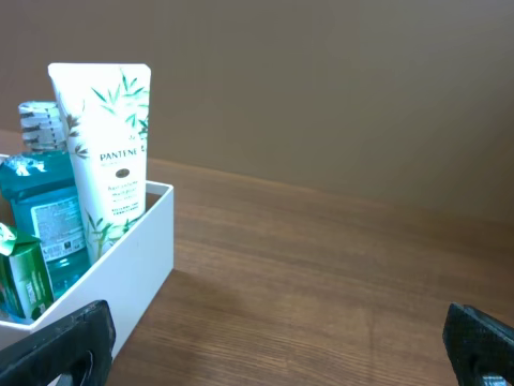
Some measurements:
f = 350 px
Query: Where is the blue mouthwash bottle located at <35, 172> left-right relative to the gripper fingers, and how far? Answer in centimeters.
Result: 20.1 to the left
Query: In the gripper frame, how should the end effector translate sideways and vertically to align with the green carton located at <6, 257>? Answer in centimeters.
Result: 19.6 to the left, 7.0 down
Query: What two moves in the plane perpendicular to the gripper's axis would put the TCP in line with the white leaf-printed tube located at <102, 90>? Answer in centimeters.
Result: 14.3 to the left, 3.2 up
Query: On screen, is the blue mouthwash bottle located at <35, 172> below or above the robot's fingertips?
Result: above
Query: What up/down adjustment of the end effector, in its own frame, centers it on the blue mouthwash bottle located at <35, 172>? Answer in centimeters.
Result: 2.8 down
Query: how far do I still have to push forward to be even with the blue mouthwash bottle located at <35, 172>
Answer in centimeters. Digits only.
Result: 18.1
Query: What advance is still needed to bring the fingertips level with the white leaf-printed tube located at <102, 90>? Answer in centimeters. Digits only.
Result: 19.8
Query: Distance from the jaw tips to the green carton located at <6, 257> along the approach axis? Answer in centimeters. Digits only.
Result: 12.5
